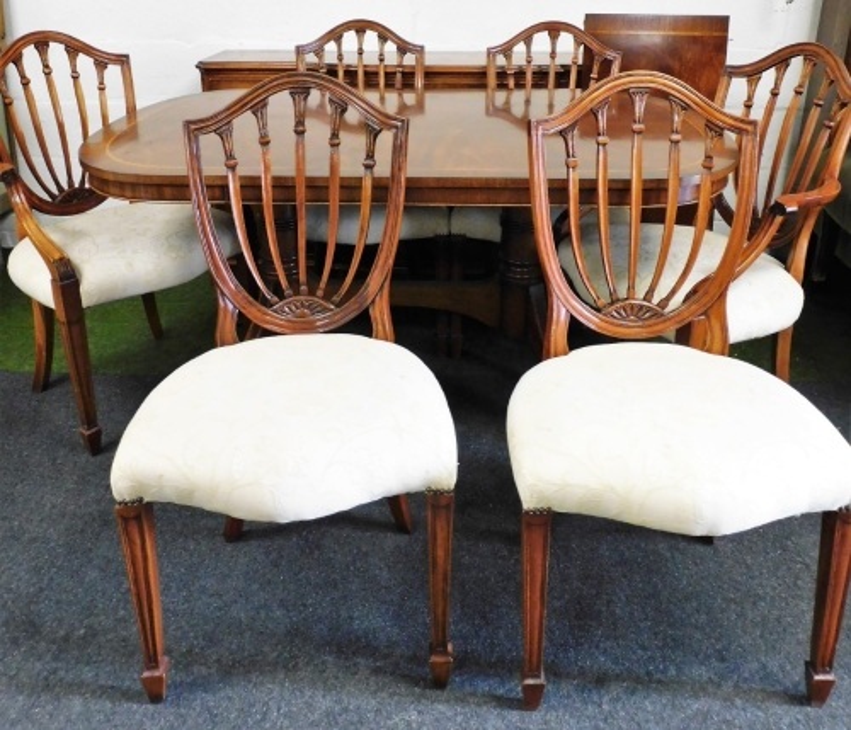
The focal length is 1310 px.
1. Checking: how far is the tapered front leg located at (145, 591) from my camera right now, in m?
2.277
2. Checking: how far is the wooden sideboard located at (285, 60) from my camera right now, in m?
3.924
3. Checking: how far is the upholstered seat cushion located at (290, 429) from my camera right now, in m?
2.198
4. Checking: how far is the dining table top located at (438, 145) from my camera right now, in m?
2.871
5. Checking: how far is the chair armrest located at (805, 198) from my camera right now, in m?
2.606
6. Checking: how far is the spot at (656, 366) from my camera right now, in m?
2.371
